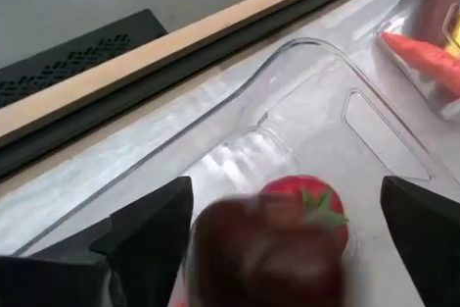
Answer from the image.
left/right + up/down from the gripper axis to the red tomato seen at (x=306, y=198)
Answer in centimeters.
right by 2.1 centimeters, down by 5.3 centimeters

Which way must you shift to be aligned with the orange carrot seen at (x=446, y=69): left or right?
right

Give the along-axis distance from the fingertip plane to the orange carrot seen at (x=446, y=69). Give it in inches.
9.7 inches

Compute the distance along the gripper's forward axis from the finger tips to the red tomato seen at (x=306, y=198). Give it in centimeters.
8.5 centimeters

